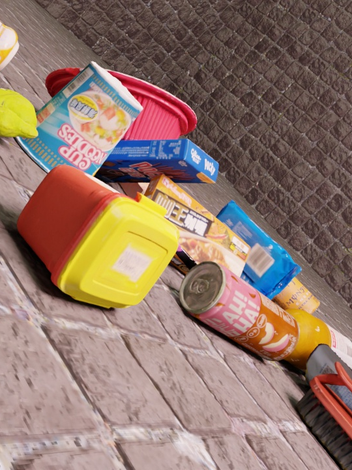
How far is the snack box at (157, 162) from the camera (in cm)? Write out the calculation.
Endpoints: (99, 169), (219, 168)
Physical size: about 13.9 cm
Apparent size = sqrt((219 - 99)^2 + (169 - 168)^2) = 120 px
Focal length: about 600 px
Distance = focal length * physical size / apparent size = 600 * 13.9 / 120 = 69.5 cm
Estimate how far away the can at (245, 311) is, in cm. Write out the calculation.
Endpoints: (183, 278), (295, 347)
Physical size: about 13.6 cm
Apparent size = sqrt((295 - 183)^2 + (347 - 278)^2) = 132 px
Distance = focal length * physical size / apparent size = 600 * 13.6 / 132 = 61.8 cm
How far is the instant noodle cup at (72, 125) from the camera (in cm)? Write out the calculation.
Endpoints: (118, 79), (44, 171)
Physical size: about 12.2 cm
Apparent size = sqrt((118 - 44)^2 + (171 - 79)^2) = 118 px
Distance = focal length * physical size / apparent size = 600 * 12.2 / 118 = 62.0 cm
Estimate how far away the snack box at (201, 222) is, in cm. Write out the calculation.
Endpoints: (143, 193), (240, 275)
Physical size: about 14.7 cm
Apparent size = sqrt((240 - 143)^2 + (275 - 193)^2) = 127 px
Distance = focal length * physical size / apparent size = 600 * 14.7 / 127 = 69.4 cm
